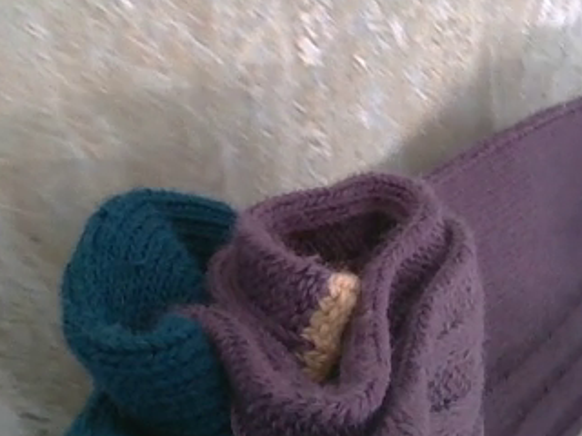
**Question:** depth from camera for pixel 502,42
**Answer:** 161 millimetres from the camera.

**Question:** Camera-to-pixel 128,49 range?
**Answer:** Around 102 millimetres.

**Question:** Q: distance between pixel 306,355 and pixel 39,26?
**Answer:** I'd say 55 millimetres.

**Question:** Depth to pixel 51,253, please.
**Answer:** Its depth is about 96 millimetres.

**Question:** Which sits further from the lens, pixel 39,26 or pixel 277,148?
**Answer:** Pixel 277,148 is more distant.

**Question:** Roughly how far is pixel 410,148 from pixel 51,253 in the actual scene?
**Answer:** It's about 75 millimetres.

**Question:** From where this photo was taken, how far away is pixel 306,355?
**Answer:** That's 83 millimetres.

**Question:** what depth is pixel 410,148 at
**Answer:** It's roughly 143 millimetres from the lens.

